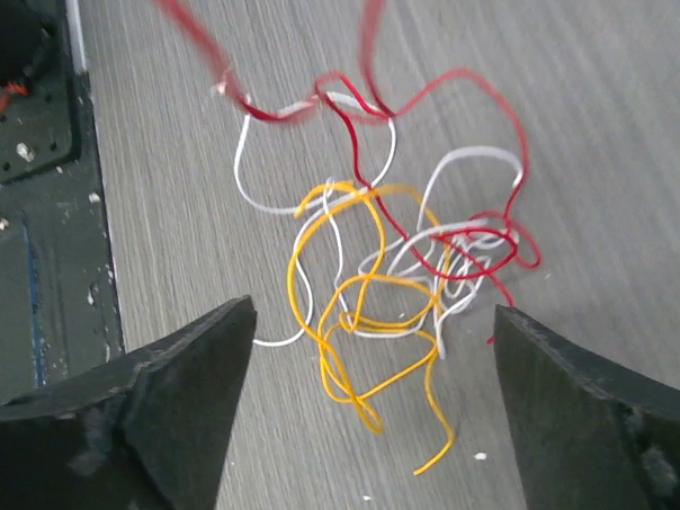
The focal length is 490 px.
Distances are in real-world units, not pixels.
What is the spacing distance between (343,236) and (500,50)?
5.60 inches

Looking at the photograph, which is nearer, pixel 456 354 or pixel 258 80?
pixel 456 354

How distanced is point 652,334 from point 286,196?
212 millimetres

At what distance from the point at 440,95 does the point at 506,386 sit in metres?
0.199

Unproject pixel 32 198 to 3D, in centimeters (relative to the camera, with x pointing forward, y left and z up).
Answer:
(36.0, 21.5, 4.0)

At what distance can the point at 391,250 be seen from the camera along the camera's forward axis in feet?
0.891

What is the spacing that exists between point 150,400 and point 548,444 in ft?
0.261

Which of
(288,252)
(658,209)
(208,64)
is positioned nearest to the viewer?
(658,209)

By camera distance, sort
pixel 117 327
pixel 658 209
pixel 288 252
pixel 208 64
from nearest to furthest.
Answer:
pixel 658 209, pixel 288 252, pixel 117 327, pixel 208 64

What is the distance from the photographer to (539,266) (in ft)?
0.802

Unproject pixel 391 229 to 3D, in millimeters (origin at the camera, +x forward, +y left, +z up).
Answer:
(274, -30, 15)

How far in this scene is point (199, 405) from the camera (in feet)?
0.366

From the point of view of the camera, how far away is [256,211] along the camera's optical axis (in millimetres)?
304

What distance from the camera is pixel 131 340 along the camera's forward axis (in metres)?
0.311

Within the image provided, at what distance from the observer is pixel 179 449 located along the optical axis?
101 millimetres

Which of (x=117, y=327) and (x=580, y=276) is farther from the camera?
(x=117, y=327)

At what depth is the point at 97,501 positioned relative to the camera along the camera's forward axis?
0.241 feet

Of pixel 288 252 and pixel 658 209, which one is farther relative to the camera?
pixel 288 252

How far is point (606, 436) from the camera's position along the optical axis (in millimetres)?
73

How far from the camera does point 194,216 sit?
0.317 meters

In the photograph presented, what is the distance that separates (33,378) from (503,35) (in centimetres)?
36.1

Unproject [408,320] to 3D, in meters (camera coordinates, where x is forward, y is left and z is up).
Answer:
(0.260, -0.037, -0.035)

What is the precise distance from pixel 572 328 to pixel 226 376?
17.8 centimetres
